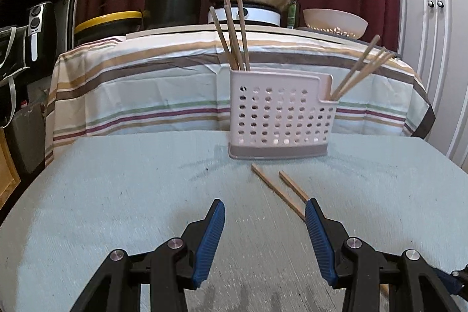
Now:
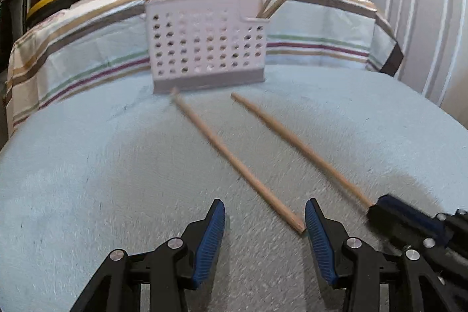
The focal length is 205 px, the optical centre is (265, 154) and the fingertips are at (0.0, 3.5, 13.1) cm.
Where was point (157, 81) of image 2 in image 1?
[235, 147]
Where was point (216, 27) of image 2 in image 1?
[296, 106]
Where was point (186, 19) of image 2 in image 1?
[272, 95]
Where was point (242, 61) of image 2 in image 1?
[313, 138]
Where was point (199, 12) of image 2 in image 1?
[284, 90]
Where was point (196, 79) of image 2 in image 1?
[272, 150]
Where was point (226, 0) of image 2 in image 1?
[307, 82]
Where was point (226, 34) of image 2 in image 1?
[303, 113]
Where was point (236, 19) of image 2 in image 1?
[313, 100]
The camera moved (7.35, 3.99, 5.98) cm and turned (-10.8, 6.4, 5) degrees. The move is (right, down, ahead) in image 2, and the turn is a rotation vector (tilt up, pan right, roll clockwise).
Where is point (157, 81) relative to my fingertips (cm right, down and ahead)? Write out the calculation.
Match in image 1: (235, 147)
Lens distortion: too large to triangulate
Depth by eye: about 26.4 cm
Right of the camera: about -16.3 cm
Down from the camera: about -10.9 cm
From the fingertips = (right, down, depth) - fingertips = (-16.3, -10.9, 26.4) - (0.0, 3.5, 13.1) = (-16.3, -14.4, 13.3) cm
Between the fingers? no
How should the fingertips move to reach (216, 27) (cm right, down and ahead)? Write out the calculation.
Match in image 1: (296, 106)
Lens distortion: too large to triangulate
Depth by eye: about 23.9 cm
Right of the camera: about -6.8 cm
Down from the camera: about -17.6 cm
From the fingertips = (right, down, depth) - fingertips = (-6.8, -17.6, 23.9) - (0.0, 3.5, 13.1) = (-6.8, -21.1, 10.8) cm
Between the fingers? no
